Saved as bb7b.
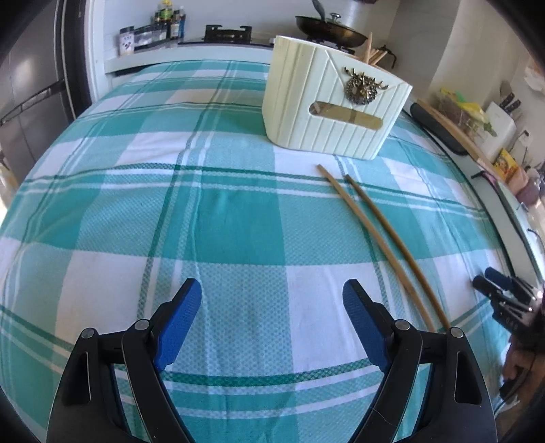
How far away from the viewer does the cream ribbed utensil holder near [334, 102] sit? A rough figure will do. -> Maybe 187 millimeters.
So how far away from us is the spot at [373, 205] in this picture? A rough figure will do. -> I'd estimate 198 millimeters.
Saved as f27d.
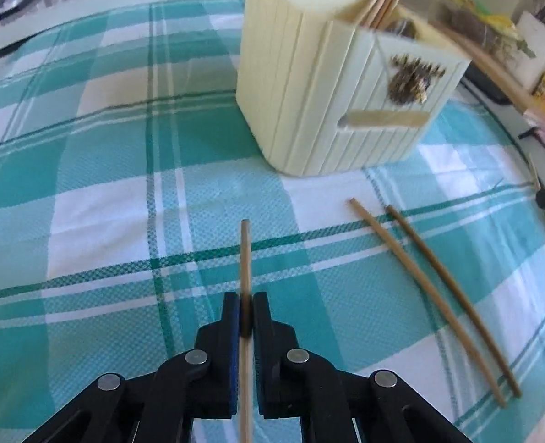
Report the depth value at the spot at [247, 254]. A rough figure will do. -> I'd estimate 143 millimeters.
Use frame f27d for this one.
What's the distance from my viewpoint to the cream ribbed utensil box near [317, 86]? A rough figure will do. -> Close to 147 millimeters.
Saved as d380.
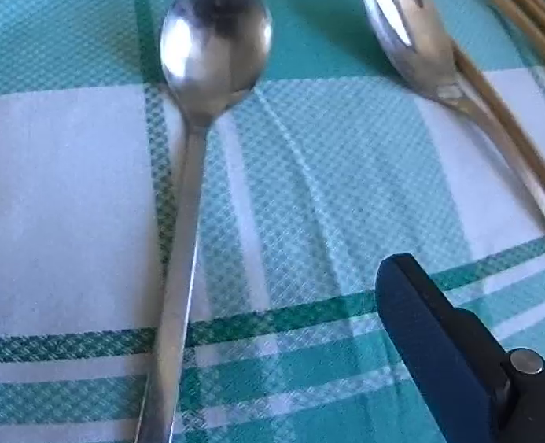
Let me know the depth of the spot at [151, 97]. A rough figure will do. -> Somewhere near 145 millimeters.
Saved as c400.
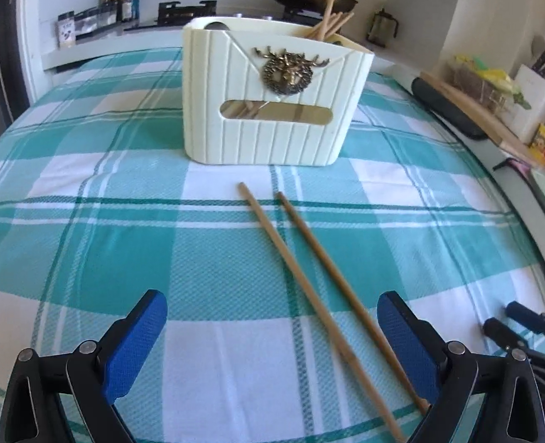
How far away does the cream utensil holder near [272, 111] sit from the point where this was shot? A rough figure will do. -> Roughly 199 millimeters.
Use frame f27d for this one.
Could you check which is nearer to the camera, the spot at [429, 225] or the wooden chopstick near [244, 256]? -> The nearer one is the wooden chopstick near [244, 256].
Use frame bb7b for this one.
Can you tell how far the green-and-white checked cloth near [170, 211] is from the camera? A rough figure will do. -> Around 157 millimeters.
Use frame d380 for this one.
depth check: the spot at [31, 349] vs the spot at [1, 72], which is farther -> The spot at [1, 72] is farther.
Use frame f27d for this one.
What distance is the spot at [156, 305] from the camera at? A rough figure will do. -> The camera is 150 millimeters from the spot at [156, 305].
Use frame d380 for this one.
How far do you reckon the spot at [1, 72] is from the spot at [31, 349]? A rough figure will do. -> Around 89 millimeters.
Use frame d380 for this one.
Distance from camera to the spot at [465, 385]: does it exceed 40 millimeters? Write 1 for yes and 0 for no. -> 1
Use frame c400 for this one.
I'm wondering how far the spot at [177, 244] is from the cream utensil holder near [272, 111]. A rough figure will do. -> Looks like 130 millimeters.
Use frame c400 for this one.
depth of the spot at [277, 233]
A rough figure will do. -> I'd say 186 millimeters.
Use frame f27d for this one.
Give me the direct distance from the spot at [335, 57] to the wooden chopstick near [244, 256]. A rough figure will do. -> It comes to 116 millimeters.
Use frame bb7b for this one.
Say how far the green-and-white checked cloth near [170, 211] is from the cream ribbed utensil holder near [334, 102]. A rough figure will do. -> It's about 191 millimeters.
